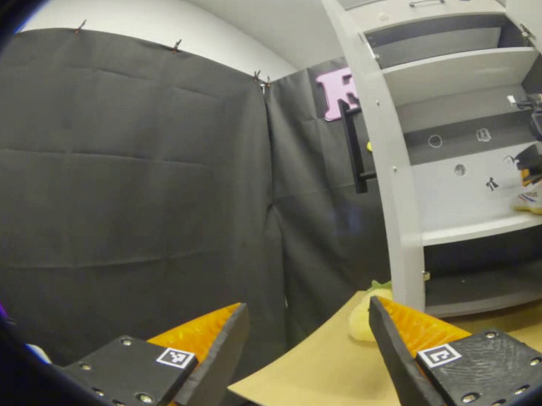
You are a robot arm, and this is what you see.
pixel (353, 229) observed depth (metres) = 0.52
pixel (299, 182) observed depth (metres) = 0.60
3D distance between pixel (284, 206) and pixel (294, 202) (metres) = 0.03
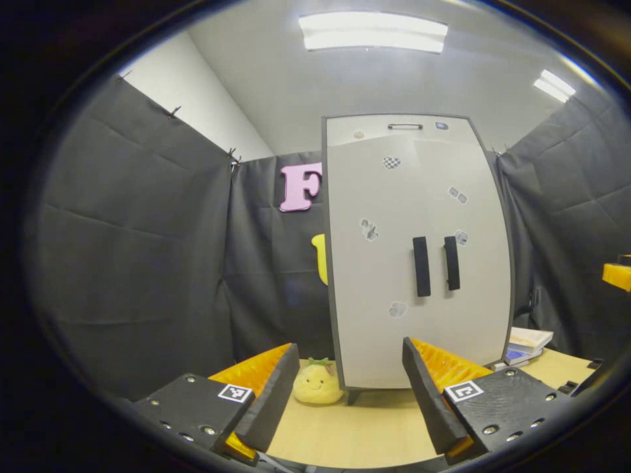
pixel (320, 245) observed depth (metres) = 1.19
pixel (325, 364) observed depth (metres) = 0.67
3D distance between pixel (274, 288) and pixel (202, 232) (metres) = 0.55
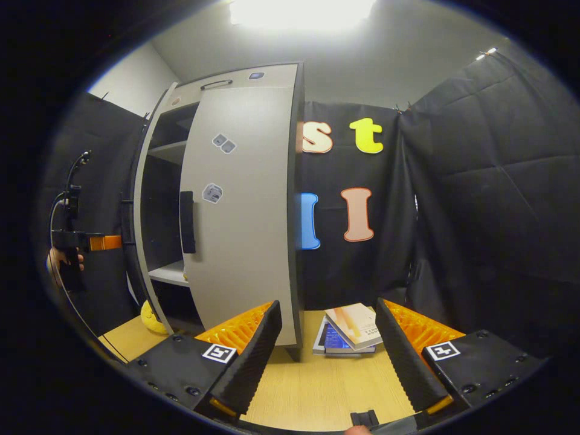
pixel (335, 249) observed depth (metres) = 1.01
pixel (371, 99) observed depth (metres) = 1.00
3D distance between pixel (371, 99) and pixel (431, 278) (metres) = 1.34
